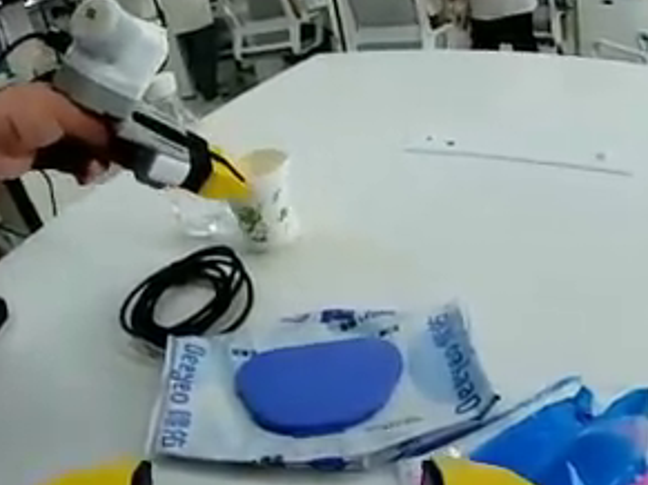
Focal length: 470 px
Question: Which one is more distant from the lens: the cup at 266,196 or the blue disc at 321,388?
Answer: cup

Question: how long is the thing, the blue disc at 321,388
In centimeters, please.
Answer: 10.0

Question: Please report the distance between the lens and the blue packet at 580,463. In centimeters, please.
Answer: 18.7

